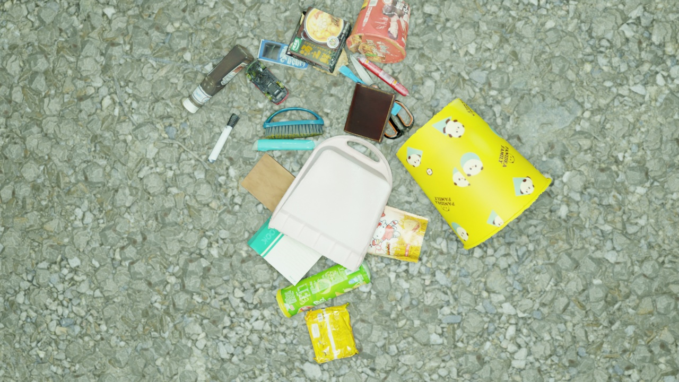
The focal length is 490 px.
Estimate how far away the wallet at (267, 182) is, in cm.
116.3
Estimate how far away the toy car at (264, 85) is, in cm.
114.6
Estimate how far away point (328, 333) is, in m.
1.127
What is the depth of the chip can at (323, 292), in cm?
113.4
